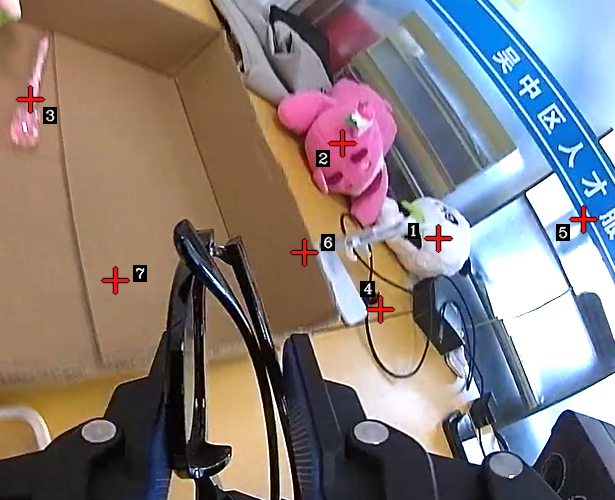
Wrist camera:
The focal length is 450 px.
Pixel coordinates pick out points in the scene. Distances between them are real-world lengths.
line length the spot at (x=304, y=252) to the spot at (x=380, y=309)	286mm
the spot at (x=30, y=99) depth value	280mm
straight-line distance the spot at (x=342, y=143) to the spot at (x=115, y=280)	418mm
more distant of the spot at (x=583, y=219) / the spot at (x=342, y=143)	the spot at (x=583, y=219)
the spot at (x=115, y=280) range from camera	288mm
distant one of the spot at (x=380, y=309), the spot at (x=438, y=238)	the spot at (x=438, y=238)
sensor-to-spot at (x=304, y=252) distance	375mm
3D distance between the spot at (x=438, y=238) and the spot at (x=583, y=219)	303mm
